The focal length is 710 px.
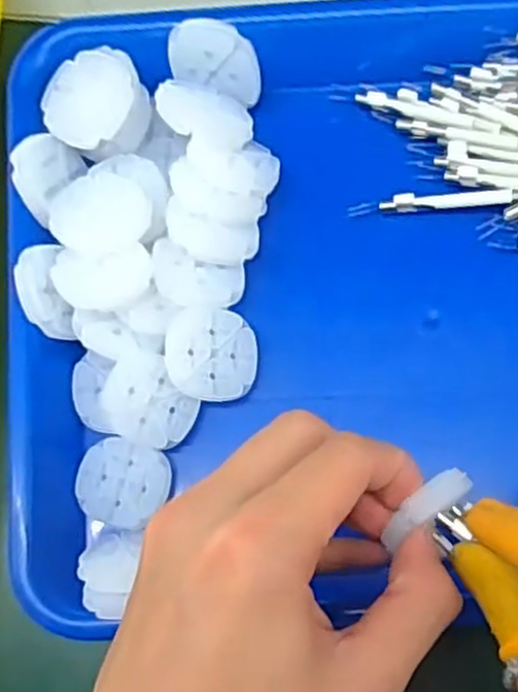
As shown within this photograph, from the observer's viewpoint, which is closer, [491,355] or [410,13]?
[491,355]

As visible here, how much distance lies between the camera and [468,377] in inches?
11.33

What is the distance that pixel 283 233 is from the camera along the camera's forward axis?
312 millimetres

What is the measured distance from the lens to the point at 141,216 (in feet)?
1.001

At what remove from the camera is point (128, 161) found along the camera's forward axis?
1.061 ft

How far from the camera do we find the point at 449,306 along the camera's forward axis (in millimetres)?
298

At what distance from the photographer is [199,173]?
0.306 m

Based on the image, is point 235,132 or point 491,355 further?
point 235,132

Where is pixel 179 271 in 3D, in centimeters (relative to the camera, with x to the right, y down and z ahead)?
(-2.9, -2.6, 30.1)

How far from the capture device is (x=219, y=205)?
305mm

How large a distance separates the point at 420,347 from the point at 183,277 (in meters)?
0.098

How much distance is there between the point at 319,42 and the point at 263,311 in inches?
4.46

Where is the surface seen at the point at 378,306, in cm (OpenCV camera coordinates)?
(5.1, -1.5, 30.4)

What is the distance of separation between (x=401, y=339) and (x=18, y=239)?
0.153 m

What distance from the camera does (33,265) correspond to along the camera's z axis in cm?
29.6

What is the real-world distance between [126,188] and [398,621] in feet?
0.666

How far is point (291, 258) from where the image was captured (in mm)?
310

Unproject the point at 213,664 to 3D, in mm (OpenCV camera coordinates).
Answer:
(-12, 79, 168)

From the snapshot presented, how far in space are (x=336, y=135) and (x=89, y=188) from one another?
0.340 ft

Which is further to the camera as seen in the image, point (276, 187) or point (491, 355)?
point (276, 187)
